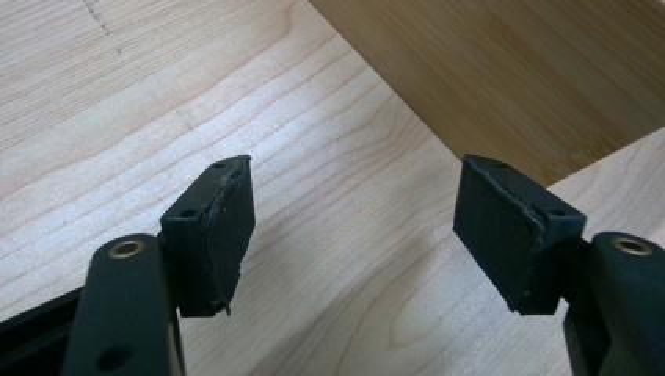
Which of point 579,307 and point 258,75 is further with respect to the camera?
point 258,75

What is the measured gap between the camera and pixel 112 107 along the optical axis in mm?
125

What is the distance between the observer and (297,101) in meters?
0.132

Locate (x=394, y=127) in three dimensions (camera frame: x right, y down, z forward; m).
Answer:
(0.024, -0.023, 0.131)

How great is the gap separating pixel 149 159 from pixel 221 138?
26 mm

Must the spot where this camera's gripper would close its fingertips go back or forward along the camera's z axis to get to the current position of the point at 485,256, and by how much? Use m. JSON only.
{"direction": "back", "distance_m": 0.022}

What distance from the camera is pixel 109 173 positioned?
11.7 centimetres

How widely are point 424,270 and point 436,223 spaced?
17 mm

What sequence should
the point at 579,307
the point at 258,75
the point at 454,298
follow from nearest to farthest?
the point at 579,307 < the point at 454,298 < the point at 258,75

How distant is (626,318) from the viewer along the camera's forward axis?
0.162 feet

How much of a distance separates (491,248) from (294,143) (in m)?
0.075

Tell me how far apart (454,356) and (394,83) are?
9.8 cm

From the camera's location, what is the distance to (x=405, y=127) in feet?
0.429

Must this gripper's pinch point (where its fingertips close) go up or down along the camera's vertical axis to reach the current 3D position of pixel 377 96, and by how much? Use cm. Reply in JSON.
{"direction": "up", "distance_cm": 3.2}

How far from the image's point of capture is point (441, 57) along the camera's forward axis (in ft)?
0.345

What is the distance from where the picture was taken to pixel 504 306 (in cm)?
11.1

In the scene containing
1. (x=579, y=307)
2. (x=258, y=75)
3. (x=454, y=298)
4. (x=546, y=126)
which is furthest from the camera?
(x=258, y=75)

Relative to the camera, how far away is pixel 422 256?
11.5cm

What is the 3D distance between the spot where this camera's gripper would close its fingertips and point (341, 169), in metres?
0.016

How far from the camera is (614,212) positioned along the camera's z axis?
125 millimetres

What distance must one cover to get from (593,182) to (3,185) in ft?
0.688

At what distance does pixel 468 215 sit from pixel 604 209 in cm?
7.2

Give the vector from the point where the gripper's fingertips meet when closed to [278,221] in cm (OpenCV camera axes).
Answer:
(-2.3, 1.6, 0.7)

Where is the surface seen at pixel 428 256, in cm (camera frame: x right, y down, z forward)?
(3.2, 2.3, 11.5)

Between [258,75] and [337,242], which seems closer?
[337,242]

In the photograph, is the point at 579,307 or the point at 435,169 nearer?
the point at 579,307

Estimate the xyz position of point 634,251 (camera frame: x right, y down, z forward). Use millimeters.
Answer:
(56, 12, 63)
